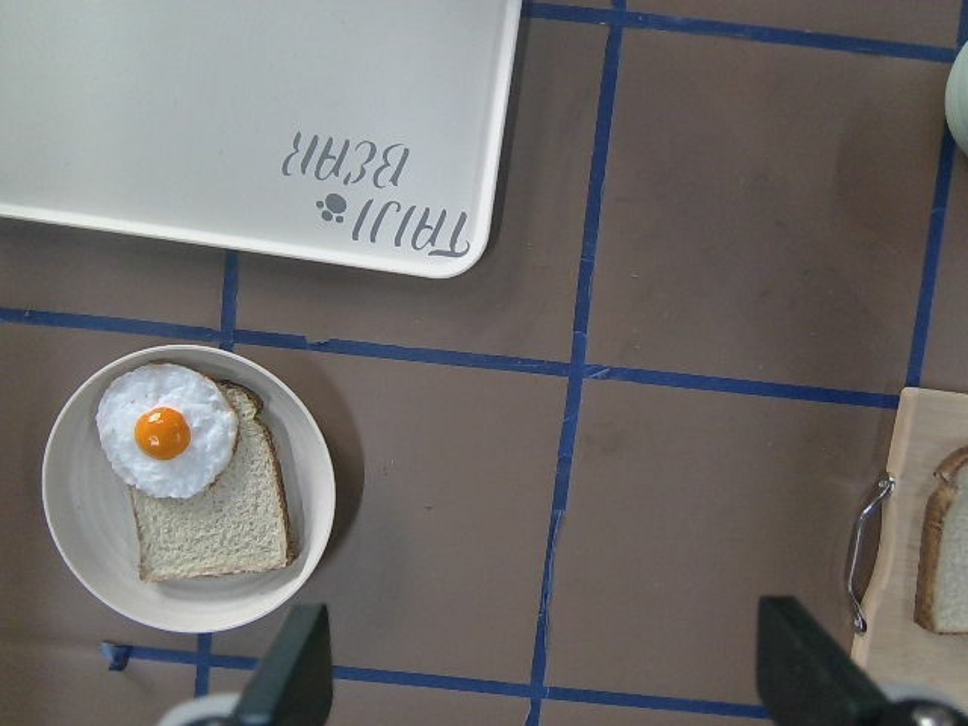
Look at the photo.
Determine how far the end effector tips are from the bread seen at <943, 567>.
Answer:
44.6 cm
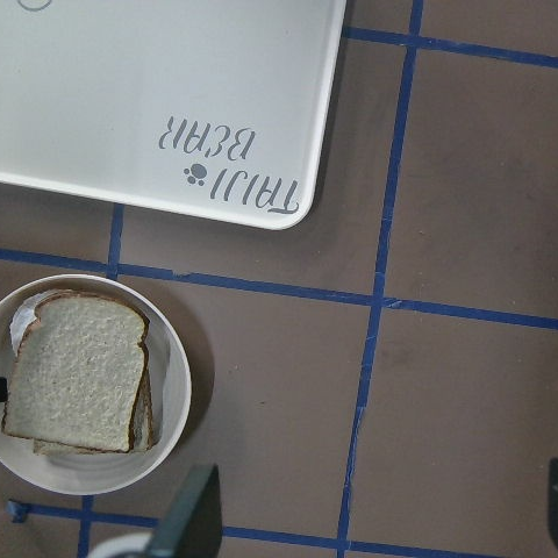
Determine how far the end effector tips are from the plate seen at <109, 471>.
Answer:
42.1 cm
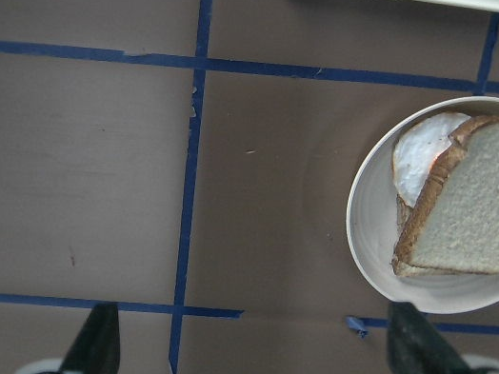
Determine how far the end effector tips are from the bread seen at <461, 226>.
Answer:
28.8 cm
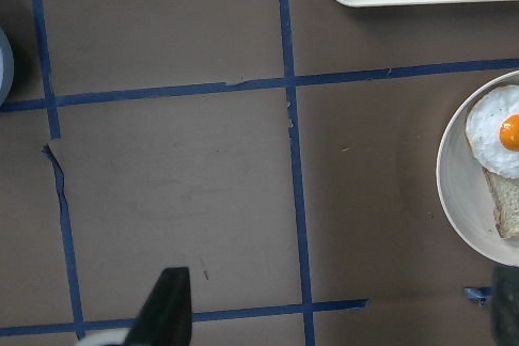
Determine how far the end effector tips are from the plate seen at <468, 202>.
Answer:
37.5 cm
